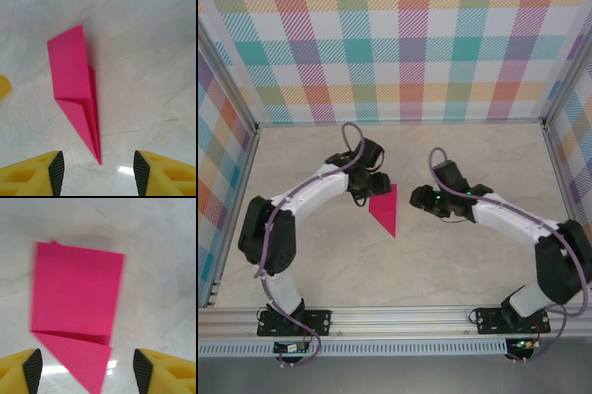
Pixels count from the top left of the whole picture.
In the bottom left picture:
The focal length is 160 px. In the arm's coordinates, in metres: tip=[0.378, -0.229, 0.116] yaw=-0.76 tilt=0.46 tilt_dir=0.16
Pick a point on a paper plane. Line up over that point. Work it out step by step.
Paper plane: pixel (76, 296)
Spot straight below the gripper: (62, 320)
Error right in the picture ≈ 0.016 m
Error up in the picture ≈ 0.027 m
Picture right, in the arm's axes = (cos(yaw), sin(yaw)) = (cos(-0.76), sin(-0.76)) = (0.725, -0.689)
Picture up, in the arm's axes = (-sin(yaw), cos(yaw)) = (0.689, 0.725)
Move = error right × picture right + error up × picture up = 0.016 × (0.725, -0.689) + 0.027 × (0.689, 0.725) = (0.030, 0.009) m
Target = tip + move = (0.378, -0.229) + (0.030, 0.009) = (0.408, -0.220) m
Distance to move = √(0.030² + 0.009²) = 0.031 m
Already lined up (within 0.02 m)? 0.031 ≥ 0.02, so no
